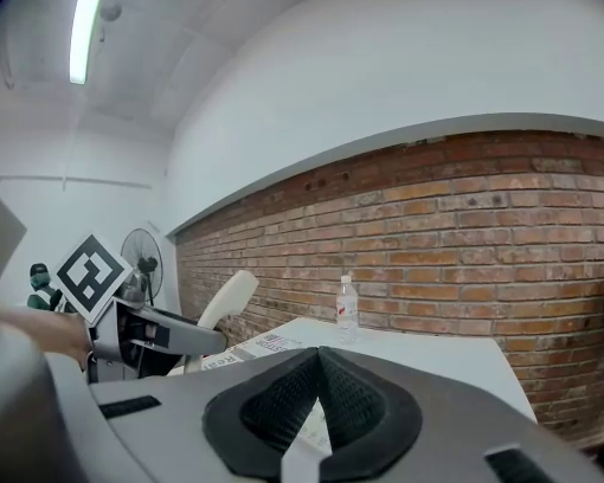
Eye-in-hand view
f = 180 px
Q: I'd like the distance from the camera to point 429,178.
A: Close to 52.1 centimetres.
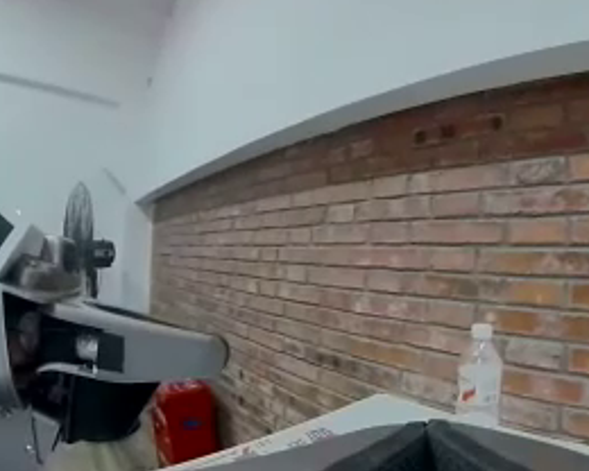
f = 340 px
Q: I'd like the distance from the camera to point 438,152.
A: Close to 71.5 centimetres.
